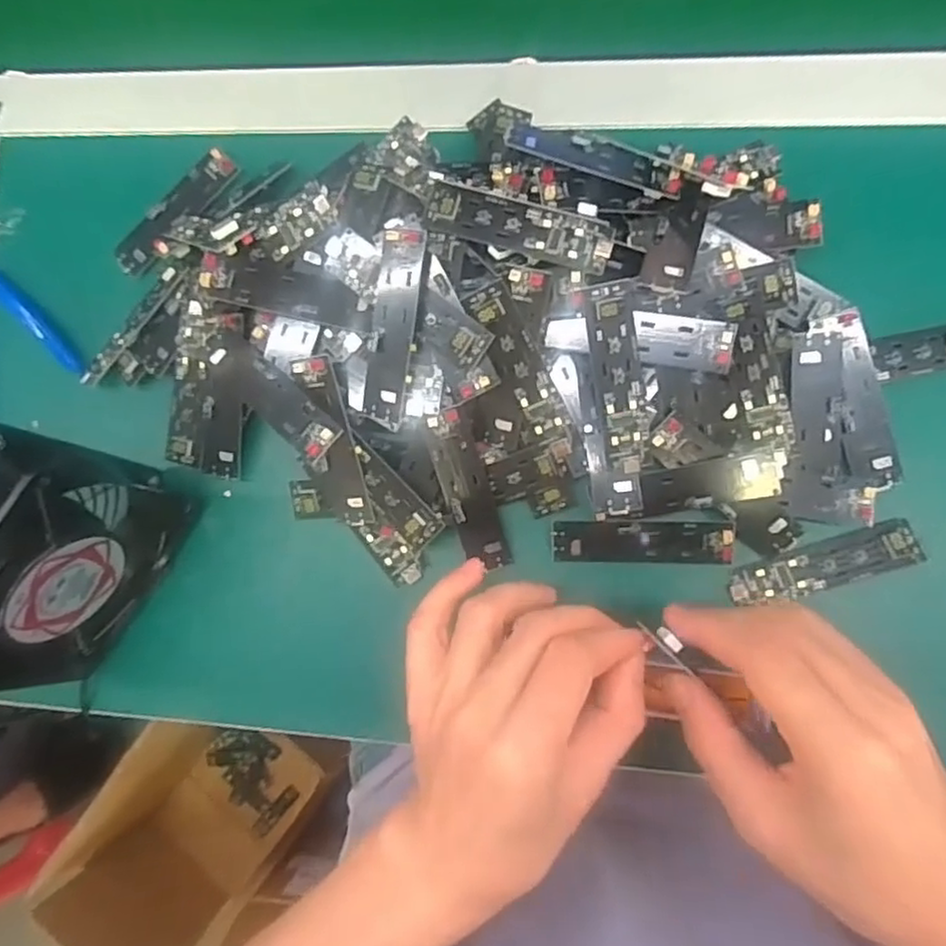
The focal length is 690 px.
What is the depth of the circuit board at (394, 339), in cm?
33.3
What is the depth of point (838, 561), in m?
0.340
